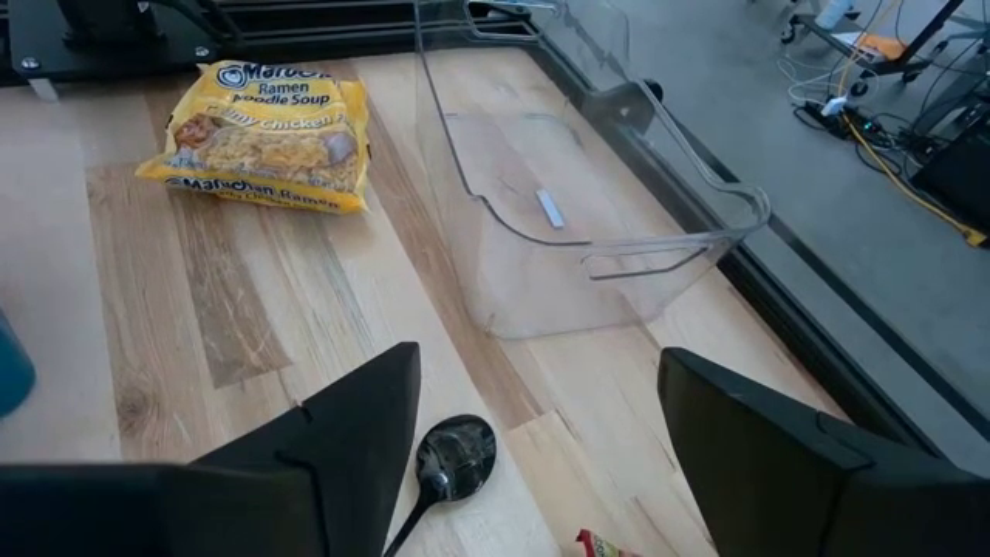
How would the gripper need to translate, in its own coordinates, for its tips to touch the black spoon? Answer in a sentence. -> Go 3.2 cm to the left, 12.1 cm down and 11.8 cm forward.
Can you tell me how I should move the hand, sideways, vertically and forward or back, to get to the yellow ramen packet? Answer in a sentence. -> It needs 15.8 cm to the left, 2.4 cm up and 23.4 cm forward.
